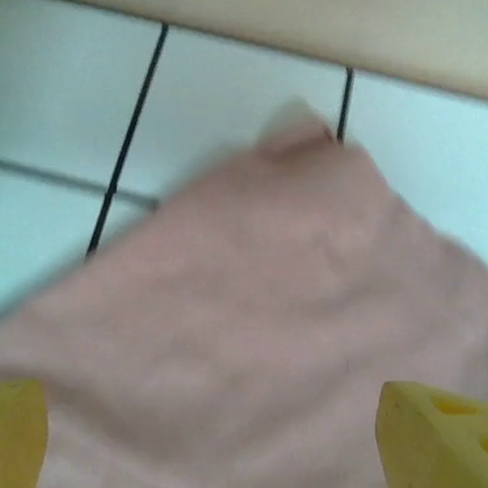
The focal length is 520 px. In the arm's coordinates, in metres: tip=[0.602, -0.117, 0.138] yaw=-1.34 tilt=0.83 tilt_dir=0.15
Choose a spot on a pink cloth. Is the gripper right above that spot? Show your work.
Pink cloth: pixel (272, 319)
Spot straight below the gripper: (182, 410)
Offset right in the picture ≈ 0.038 m
Offset up in the picture ≈ 0.037 m
Picture right, in the arm's axes = (cos(yaw), sin(yaw)) = (cos(-1.34), sin(-1.34)) = (0.229, -0.973)
Picture up, in the arm's axes = (-sin(yaw), cos(yaw)) = (0.973, 0.229)
Move = offset right × picture right + offset up × picture up = 0.038 × (0.229, -0.973) + 0.037 × (0.973, 0.229) = (0.045, -0.029) m
Target = tip + move = (0.602, -0.117) + (0.045, -0.029) = (0.647, -0.146) m
Distance to move = √(0.045² + (-0.029)²) = 0.054 m
Lined up (within 0.02 m)? 0.054 ≥ 0.02, so no
